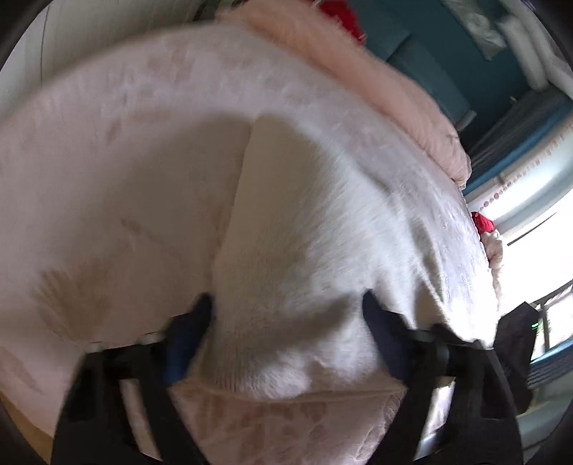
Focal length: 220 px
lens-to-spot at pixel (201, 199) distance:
6.3 inches
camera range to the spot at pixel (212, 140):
7.6 inches
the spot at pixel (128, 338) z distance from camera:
3.5 inches
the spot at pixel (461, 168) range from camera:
44.9 inches
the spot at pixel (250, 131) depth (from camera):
9.1 inches
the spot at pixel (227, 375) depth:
3.8 inches
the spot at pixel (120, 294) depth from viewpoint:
3.9 inches
